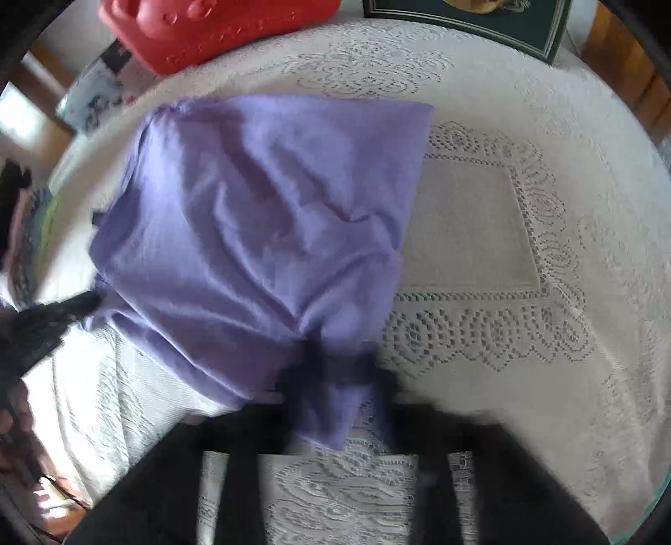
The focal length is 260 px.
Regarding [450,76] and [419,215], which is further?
[450,76]

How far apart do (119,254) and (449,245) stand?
9.79 inches

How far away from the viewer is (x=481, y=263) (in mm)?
136

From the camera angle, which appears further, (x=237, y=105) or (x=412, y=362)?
(x=237, y=105)

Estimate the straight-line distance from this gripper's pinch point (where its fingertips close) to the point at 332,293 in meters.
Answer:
0.028

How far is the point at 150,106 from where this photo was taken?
0.819 feet

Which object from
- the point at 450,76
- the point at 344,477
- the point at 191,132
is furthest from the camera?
the point at 450,76

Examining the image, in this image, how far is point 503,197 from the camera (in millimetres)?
143

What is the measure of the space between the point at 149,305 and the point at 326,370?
0.127 metres

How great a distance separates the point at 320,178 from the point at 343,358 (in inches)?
3.93

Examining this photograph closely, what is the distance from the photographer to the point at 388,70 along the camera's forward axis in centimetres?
18.7

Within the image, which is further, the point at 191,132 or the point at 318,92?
the point at 318,92

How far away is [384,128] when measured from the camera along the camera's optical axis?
0.452 feet

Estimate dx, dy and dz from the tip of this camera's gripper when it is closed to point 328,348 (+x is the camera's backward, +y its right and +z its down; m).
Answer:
(-0.004, -0.004, 0.001)

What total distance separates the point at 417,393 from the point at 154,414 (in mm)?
200

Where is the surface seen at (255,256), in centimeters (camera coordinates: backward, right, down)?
(-13.3, -4.2, -1.2)

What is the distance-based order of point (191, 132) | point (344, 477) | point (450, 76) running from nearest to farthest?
point (344, 477) → point (191, 132) → point (450, 76)

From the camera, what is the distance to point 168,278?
0.146 meters

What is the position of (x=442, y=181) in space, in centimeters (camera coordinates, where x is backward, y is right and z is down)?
(-15.1, 7.2, -6.4)

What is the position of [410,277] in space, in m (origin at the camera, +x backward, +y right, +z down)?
(-0.141, 0.043, 0.000)

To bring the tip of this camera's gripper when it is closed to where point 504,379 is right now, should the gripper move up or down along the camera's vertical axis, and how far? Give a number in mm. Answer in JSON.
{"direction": "down", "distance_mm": 24}

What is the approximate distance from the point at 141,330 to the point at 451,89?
33.5cm

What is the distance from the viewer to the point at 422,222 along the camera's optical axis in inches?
5.78

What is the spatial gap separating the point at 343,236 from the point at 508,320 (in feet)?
0.362

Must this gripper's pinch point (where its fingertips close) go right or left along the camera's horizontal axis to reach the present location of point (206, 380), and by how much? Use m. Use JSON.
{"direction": "left", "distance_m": 0.080}

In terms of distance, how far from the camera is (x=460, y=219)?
0.144 meters

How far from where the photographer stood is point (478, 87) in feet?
0.557
